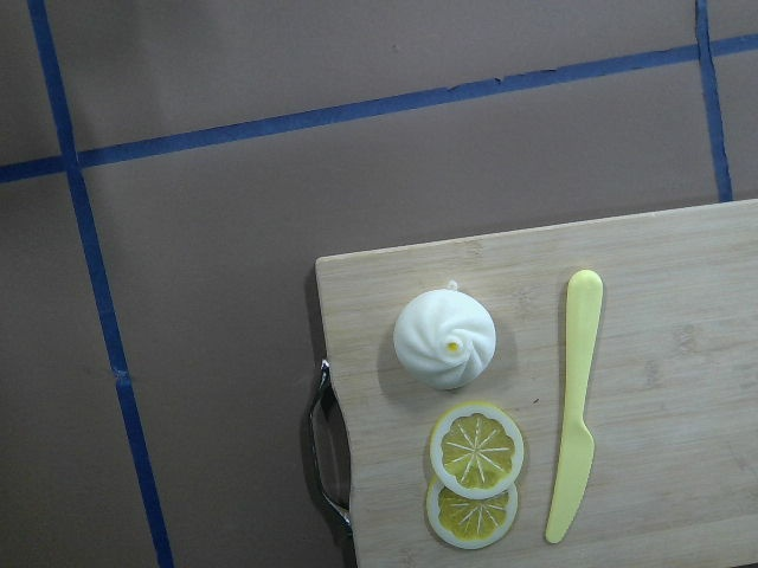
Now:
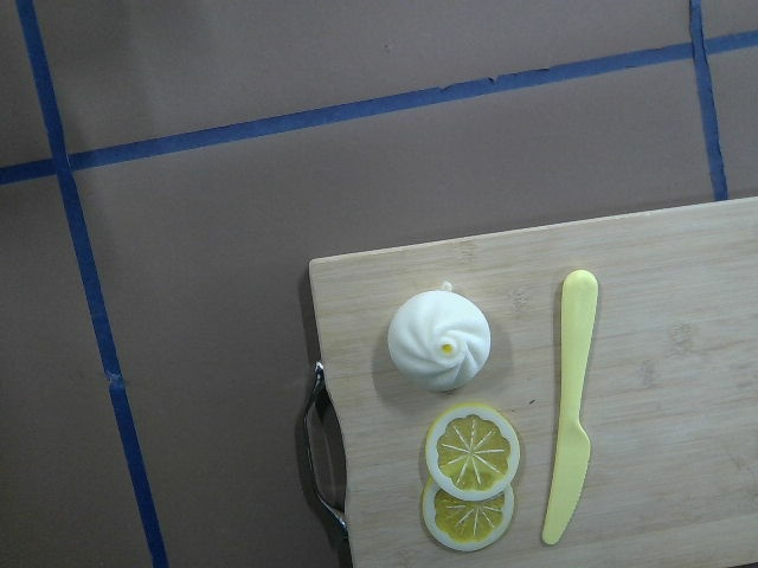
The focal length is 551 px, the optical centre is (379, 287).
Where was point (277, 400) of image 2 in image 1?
[283, 398]
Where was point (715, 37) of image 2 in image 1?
[721, 39]
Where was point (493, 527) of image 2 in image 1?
[496, 525]
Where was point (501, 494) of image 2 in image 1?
[505, 492]
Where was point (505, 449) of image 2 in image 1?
[509, 447]
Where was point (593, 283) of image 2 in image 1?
[598, 283]
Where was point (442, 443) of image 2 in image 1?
[446, 441]
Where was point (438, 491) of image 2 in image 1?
[443, 489]
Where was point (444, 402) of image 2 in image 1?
[449, 401]
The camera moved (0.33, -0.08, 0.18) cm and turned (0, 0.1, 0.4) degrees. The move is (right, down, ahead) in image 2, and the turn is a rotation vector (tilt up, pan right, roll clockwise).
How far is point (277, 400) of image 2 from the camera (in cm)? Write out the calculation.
Same point in image 1: (283, 398)
Lens distortion: small
With the camera's turn undone = (283, 398) rotated by (0, -0.1, -0.4) degrees = (283, 399)
Shift in x = 283 - 277 = 6 px, too small to triangulate
Depth ≈ 34.8 cm
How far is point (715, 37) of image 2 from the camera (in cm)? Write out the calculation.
Same point in image 1: (721, 39)
Lens distortion: small
With the camera's turn undone = (721, 39) rotated by (0, -0.1, -0.4) degrees = (718, 37)
Shift in x = 718 - 715 = 3 px, too small to triangulate
Depth ≈ 34.8 cm
